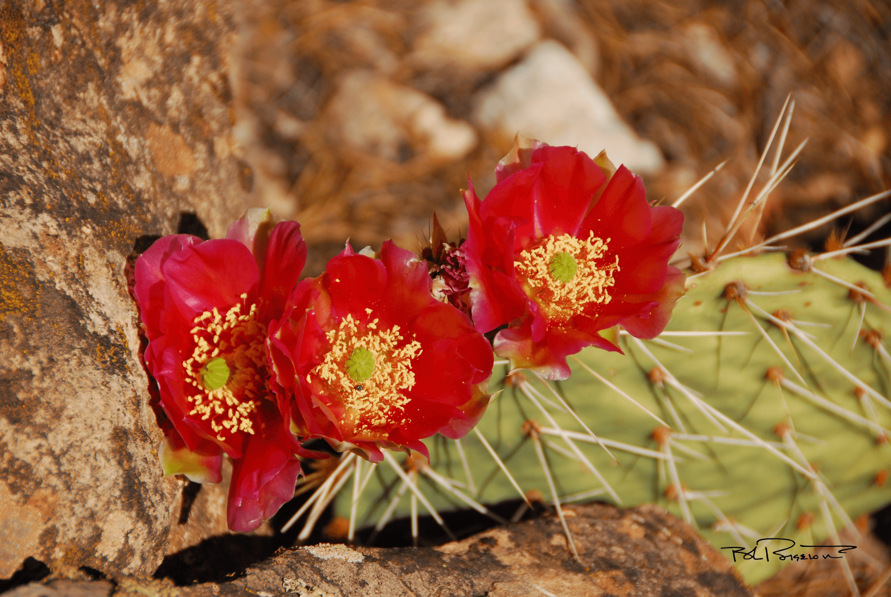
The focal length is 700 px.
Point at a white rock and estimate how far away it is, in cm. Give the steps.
Location: (561, 110)
Opposite edges: (497, 79), (663, 160)
Size in pixels = sqrt((663 - 497)^2 + (160 - 79)^2) = 185 px
Physical size: about 6.0 cm
Depth = focal length * physical size / size in pixels = 700 * 6.0 / 185 = 22.7 cm
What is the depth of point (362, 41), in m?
0.24
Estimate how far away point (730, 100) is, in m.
0.25
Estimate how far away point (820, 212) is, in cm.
23.2
